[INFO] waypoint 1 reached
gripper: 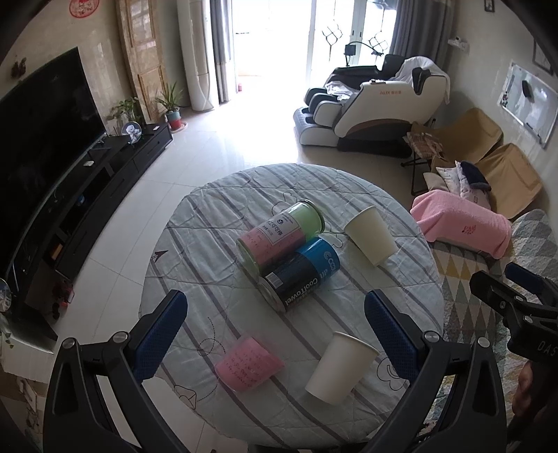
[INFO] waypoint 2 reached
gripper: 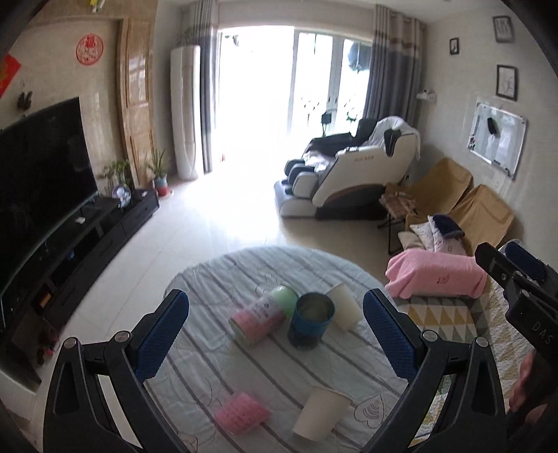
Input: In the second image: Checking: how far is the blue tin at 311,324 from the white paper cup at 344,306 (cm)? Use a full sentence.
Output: A straight line from the blue tin at 311,324 to the white paper cup at 344,306 would be 11.4 centimeters long.
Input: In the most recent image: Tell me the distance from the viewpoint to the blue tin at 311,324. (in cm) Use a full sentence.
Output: Looking through the camera, the blue tin at 311,324 is about 30.0 centimeters away.
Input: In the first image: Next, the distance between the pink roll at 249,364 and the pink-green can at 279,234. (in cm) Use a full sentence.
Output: The pink roll at 249,364 and the pink-green can at 279,234 sit about 17.8 centimeters from each other.
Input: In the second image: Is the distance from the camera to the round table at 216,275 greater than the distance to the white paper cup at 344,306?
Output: yep
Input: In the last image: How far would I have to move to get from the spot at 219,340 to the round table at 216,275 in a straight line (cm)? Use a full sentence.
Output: The vector from the spot at 219,340 to the round table at 216,275 has a length of 16.8 centimeters.
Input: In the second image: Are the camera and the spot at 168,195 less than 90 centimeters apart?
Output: nope
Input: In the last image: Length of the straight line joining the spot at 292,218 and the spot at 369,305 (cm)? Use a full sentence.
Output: The vector from the spot at 292,218 to the spot at 369,305 has a length of 187.9 centimeters.
